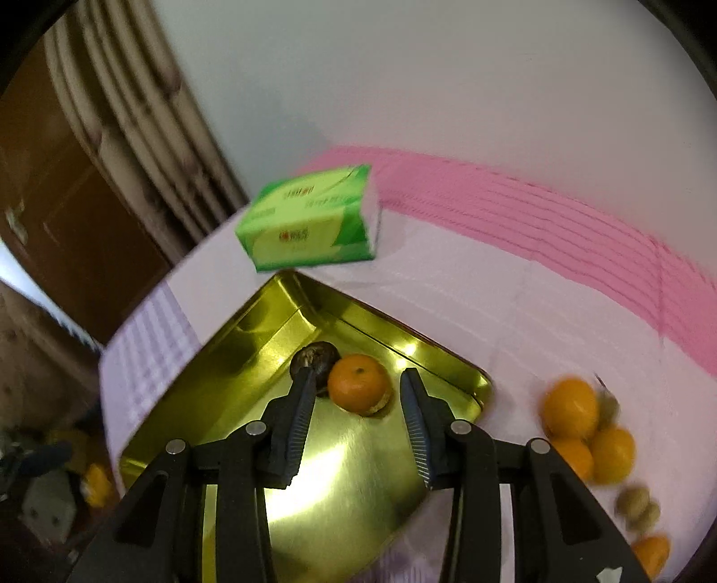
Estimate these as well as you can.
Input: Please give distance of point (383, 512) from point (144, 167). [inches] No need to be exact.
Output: 40 in.
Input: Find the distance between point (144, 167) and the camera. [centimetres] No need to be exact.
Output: 60 cm.
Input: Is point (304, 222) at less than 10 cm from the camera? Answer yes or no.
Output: No.
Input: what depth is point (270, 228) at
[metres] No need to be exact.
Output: 0.24 m.
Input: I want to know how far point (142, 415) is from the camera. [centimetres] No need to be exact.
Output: 21 cm.
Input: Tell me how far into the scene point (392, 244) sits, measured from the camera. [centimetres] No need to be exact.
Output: 27 cm.
